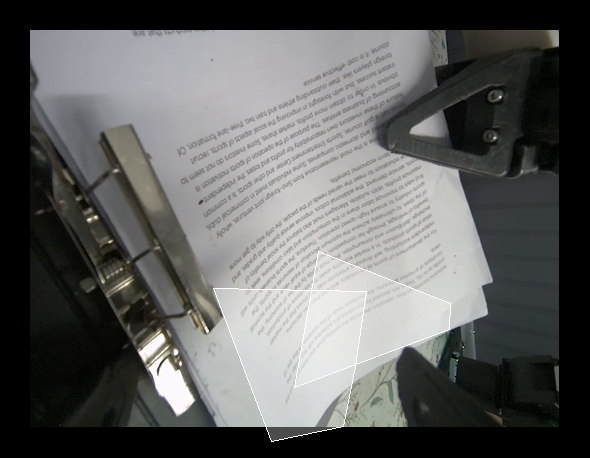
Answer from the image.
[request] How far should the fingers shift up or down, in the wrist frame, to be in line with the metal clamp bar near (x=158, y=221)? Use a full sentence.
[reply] From the hand camera's perspective, the metal clamp bar near (x=158, y=221) is offset from the gripper centerline by 5cm up.
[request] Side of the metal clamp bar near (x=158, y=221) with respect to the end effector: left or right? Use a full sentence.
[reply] Measured against the claw, the metal clamp bar near (x=158, y=221) lies left.
